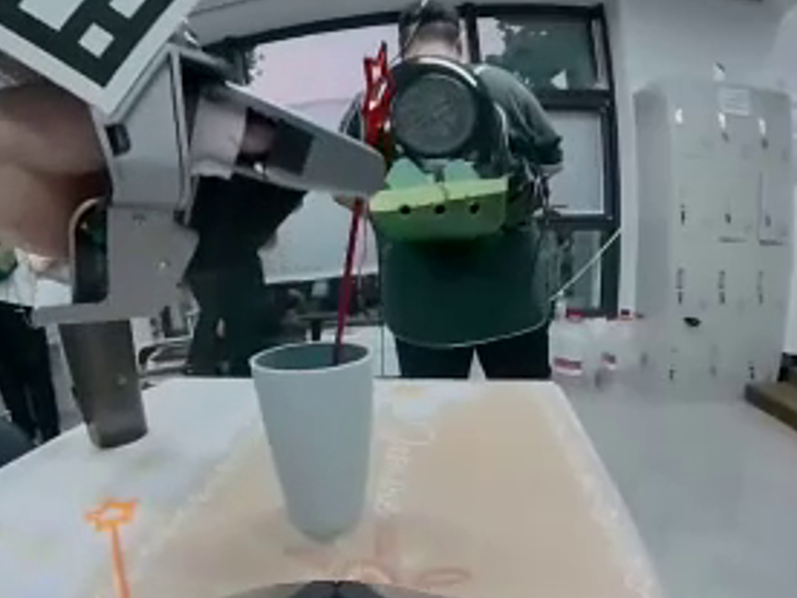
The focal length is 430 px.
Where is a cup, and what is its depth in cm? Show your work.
Pixel: (316, 434)
Edges: (267, 440), (371, 440)
Apparent size = 371 - 267 = 104 px
True size ~ 6.8 cm
Depth = focal length * true size / apparent size = 430 * 6.8 / 104 = 28.1 cm
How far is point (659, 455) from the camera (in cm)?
173.6
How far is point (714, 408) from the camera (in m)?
2.061
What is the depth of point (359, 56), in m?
2.706
